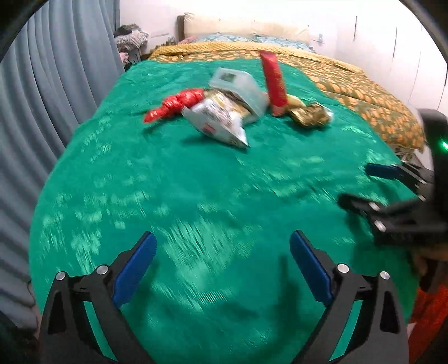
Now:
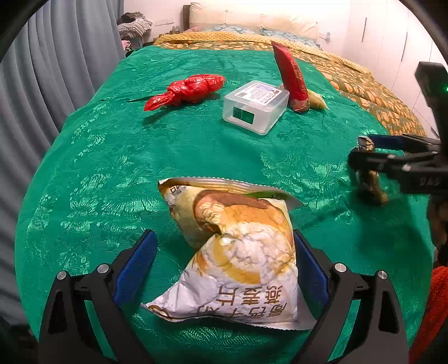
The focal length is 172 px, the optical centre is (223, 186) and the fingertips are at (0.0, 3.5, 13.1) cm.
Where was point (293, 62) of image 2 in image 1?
[277, 71]
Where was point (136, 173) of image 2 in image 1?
[137, 172]
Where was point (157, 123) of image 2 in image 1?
[154, 133]
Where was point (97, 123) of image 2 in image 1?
[103, 134]
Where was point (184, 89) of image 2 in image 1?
[176, 104]
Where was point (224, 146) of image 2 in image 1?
[208, 149]
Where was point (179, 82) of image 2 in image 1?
[171, 97]
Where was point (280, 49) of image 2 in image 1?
[266, 58]
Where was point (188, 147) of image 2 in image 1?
[180, 151]
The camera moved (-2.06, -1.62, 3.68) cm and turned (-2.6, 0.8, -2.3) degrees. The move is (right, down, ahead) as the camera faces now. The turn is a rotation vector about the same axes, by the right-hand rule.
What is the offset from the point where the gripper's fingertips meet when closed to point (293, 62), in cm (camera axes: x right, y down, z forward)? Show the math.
In image 1: (277, 71)
Lens distortion: too large to triangulate
Depth ≈ 19.5 cm
Right of the camera ≈ 10.8 cm
Down from the camera ≈ -19.0 cm
Offset = (right, down, depth) - fingertips = (10.8, -19.0, 19.5) - (0.0, 3.5, 13.1) = (10.8, -22.5, 6.4) cm
Would the fingertips close on that exact spot? no
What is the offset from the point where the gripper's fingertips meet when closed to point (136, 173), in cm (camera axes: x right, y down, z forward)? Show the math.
In image 1: (137, 172)
Lens distortion: too large to triangulate
Depth ≈ 14.6 cm
Right of the camera ≈ -8.2 cm
Down from the camera ≈ -1.3 cm
Offset = (right, down, depth) - fingertips = (-8.2, -1.3, 14.6) - (0.0, 3.5, 13.1) = (-8.2, -4.8, 1.5) cm
Would the fingertips close on that exact spot? no
